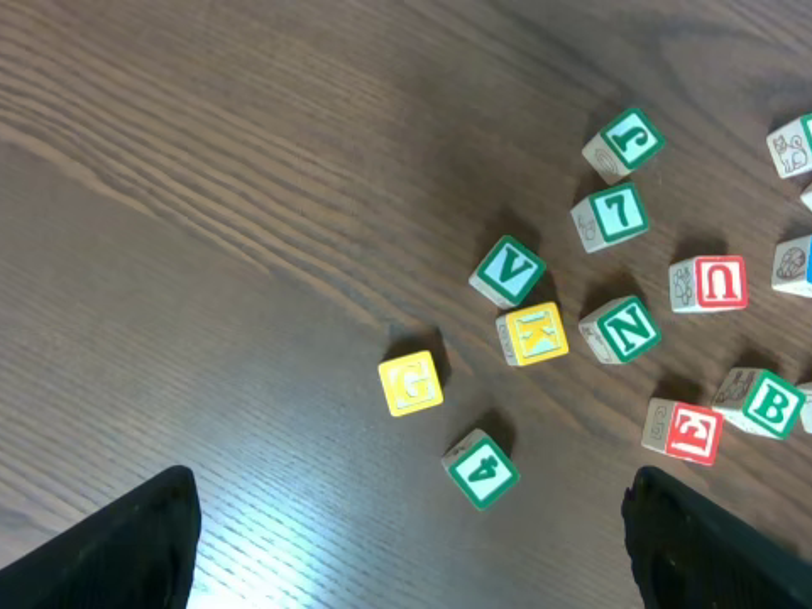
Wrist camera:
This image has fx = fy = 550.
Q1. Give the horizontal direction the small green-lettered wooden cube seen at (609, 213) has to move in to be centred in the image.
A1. Left.

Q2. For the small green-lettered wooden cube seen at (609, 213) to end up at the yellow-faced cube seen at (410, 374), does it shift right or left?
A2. Left.

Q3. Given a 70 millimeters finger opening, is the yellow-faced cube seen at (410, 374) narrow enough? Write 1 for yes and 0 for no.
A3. 1

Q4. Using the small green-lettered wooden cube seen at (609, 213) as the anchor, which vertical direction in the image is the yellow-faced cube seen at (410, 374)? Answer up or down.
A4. Down.

